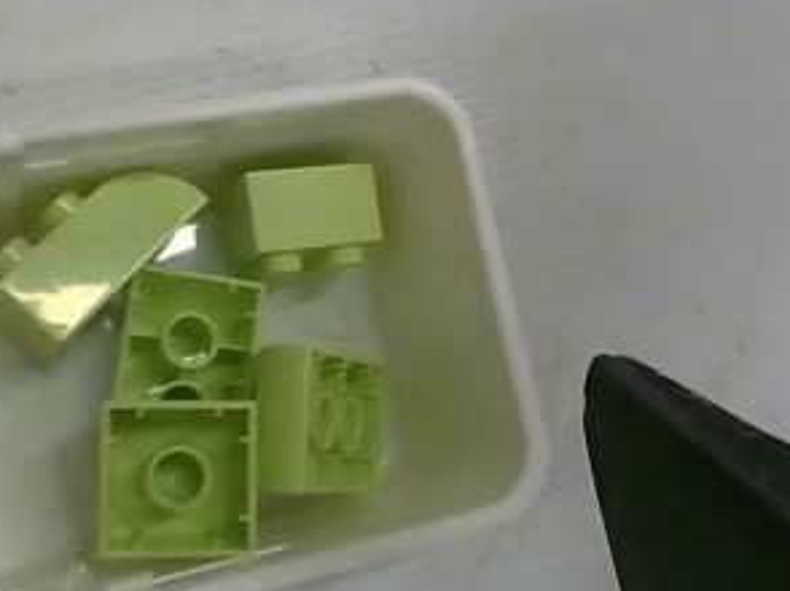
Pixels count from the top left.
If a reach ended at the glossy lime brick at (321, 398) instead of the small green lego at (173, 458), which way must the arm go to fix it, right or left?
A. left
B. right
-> A
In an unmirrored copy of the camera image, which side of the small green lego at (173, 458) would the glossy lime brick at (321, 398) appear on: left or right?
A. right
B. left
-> A
